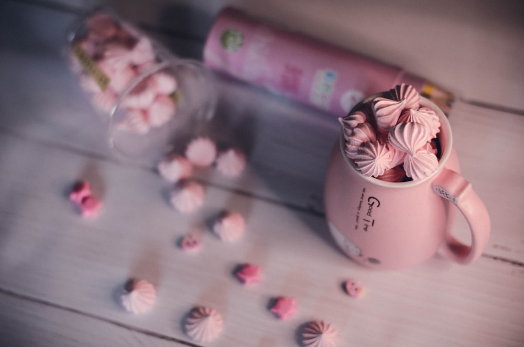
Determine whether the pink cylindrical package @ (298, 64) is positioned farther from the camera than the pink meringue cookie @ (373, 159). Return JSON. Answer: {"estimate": true}
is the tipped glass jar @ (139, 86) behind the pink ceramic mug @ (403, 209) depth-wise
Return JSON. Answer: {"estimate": true}
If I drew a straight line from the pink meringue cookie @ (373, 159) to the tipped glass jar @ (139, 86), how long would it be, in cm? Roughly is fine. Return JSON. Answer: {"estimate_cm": 25}
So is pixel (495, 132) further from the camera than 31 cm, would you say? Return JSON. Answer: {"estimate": true}
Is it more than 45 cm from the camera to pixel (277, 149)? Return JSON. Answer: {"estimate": true}
